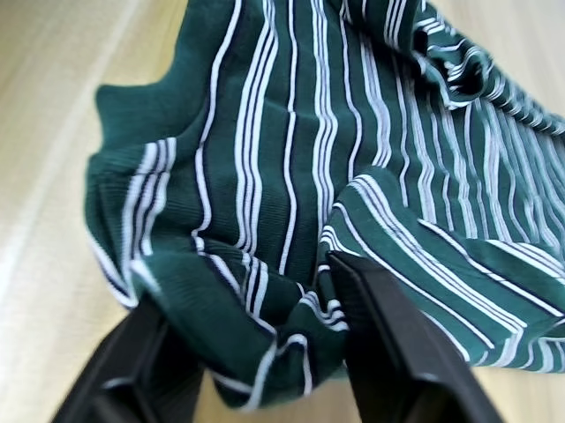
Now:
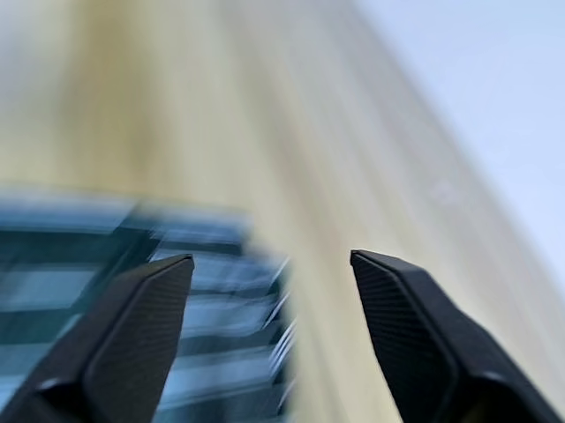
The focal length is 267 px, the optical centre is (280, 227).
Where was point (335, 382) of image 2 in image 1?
out of view
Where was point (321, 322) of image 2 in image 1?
out of view
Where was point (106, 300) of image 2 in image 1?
on the gripper
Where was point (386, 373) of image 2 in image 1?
on the gripper
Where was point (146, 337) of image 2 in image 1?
on the gripper
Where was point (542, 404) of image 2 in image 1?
on the gripper
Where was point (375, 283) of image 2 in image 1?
on the gripper
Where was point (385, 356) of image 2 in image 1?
on the gripper
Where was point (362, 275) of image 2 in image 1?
on the gripper
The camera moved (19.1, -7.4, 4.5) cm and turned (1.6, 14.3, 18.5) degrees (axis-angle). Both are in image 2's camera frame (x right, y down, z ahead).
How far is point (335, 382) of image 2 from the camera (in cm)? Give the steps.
Match in image 1: out of view, so can't triangulate
Estimated depth ≈ 17.9 cm
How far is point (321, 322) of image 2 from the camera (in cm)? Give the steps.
Match in image 1: out of view, so can't triangulate
Estimated depth ≈ 19.5 cm
